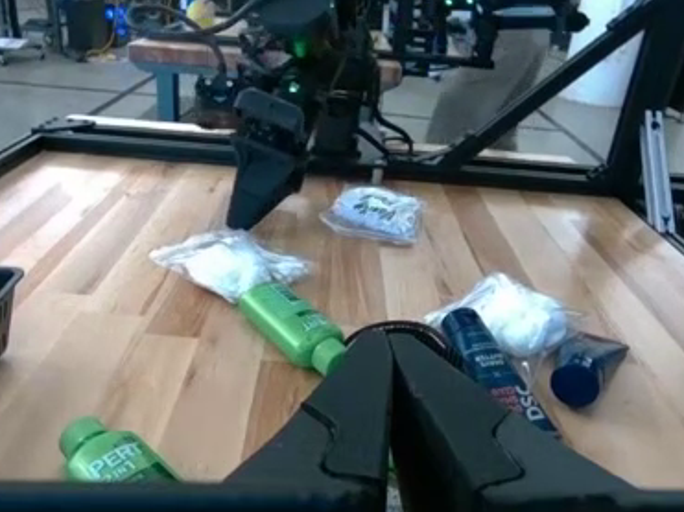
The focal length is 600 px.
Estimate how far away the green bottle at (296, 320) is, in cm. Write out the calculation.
Actual span ≈ 3.5 cm
Endpoints: (277, 345), (309, 305)
Apparent span = √((309 - 277)² + (345 - 305)²) = 51 px
Distance = focal length · actual span / apparent span = 600 · 3.5 / 51 = 41.2 cm
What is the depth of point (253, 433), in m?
0.334
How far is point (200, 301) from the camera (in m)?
0.456
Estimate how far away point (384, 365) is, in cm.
9.0
